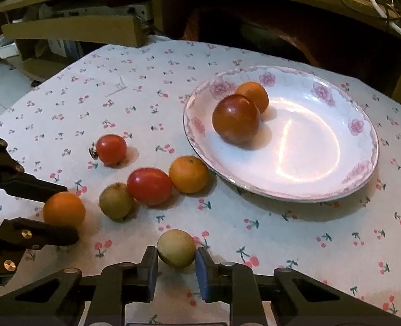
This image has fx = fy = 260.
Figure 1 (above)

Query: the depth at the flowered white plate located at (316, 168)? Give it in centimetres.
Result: 21.2 cm
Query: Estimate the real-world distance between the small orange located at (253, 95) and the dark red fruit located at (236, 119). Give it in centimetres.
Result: 4.3 cm
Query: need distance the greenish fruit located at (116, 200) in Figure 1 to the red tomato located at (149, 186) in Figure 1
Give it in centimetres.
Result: 2.8 cm
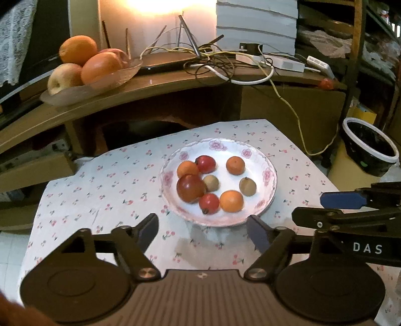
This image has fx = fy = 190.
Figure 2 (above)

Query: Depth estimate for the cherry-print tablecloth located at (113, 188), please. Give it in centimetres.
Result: 31.2 cm
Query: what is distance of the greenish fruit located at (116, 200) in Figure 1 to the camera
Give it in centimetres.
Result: 18.5 cm
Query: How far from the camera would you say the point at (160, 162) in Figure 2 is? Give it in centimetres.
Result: 35.8 cm
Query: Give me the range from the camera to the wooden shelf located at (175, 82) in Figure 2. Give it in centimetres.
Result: 34.0 cm
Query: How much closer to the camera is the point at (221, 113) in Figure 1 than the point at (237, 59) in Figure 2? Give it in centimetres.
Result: 37.2 cm
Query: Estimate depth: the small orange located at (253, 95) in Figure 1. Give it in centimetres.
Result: 23.8 cm
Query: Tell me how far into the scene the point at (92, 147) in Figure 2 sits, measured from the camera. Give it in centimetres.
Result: 40.1 cm
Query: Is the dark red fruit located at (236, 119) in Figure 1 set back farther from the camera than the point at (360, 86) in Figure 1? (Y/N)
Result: N
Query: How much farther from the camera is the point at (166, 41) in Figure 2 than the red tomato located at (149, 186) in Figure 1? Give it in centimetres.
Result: 39.5 cm
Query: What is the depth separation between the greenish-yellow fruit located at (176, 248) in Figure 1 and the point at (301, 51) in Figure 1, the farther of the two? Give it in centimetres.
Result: 21.9 cm
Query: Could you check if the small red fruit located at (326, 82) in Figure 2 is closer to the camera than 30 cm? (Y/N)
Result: N
